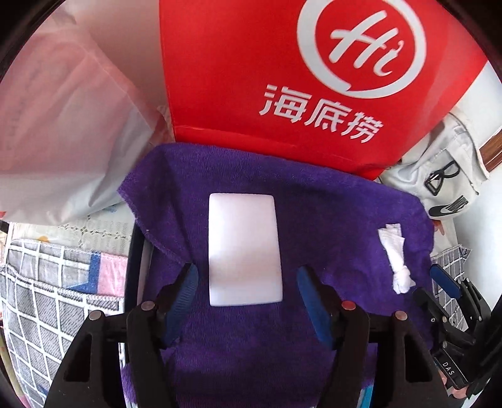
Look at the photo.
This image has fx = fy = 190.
If the knotted white tissue were pushed to the right in the image, would it end up nearer the photo's centre?
no
Imagine arms parked at each side of the frame. Which arm, right or left, would need to stretch less to reach the knotted white tissue?
right
Before grasping, the arm should get the purple towel at <329, 213> into the image centre. Should the camera yaw left or right?
right
If the robot turned its wrist camera as little as possible so that the purple towel at <329, 213> just slipped out of view, would it turn left or right?
left
